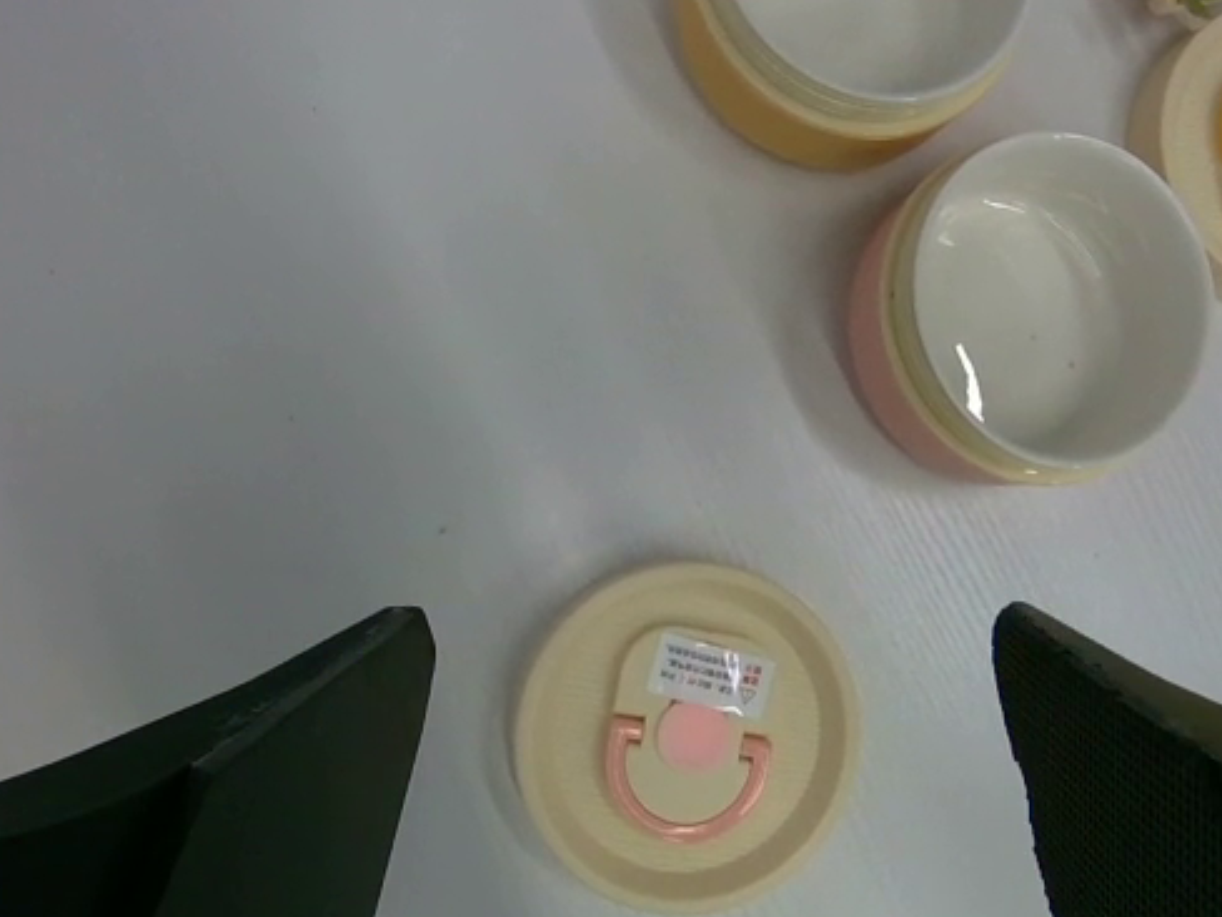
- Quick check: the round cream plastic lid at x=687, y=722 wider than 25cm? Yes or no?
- No
